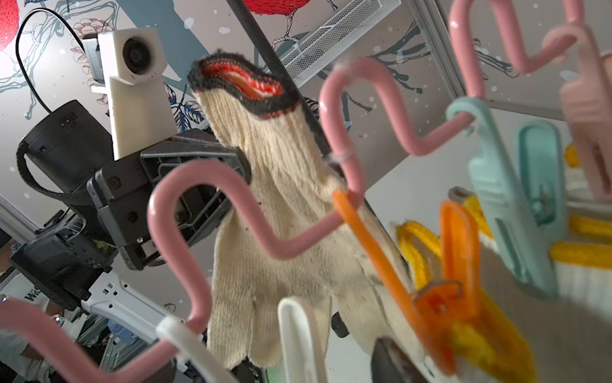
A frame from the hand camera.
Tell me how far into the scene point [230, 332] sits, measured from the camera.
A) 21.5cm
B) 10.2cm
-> A
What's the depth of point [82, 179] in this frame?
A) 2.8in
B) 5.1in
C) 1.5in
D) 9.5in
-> D
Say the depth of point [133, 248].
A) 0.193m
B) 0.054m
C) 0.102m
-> A
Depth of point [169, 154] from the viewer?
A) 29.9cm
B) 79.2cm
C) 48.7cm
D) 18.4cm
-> D
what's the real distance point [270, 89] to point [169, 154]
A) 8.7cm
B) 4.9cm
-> A
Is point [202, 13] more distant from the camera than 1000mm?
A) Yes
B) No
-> B
